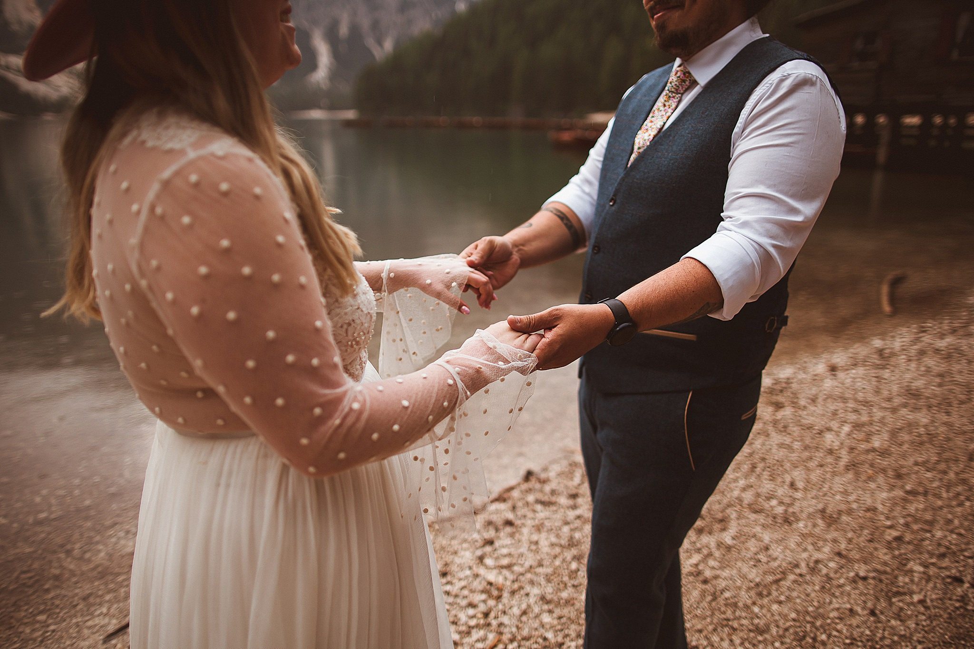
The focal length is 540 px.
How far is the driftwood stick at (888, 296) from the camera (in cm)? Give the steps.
Edge pixels: (900, 271), (886, 315)
True size ≈ 41.2 cm
Size in pixels = sqrt((900 - 886)^2 + (315 - 271)^2) = 46 px
Depth = focal length * true size / size in pixels = 540 * 41.2 / 46 = 483.7 cm
